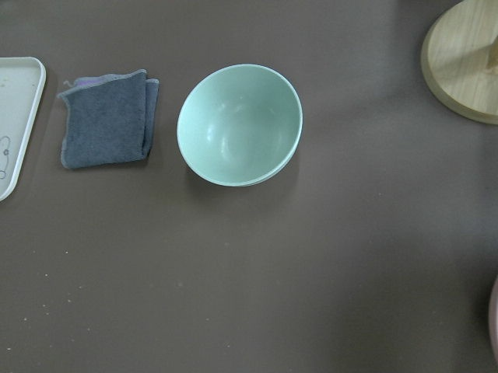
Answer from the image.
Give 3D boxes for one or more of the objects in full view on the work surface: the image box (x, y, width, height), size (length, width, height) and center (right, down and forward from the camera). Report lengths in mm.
1. mint green bowl: [177, 64, 126, 122]; [129, 125, 54]; [-6, -61, 396] mm

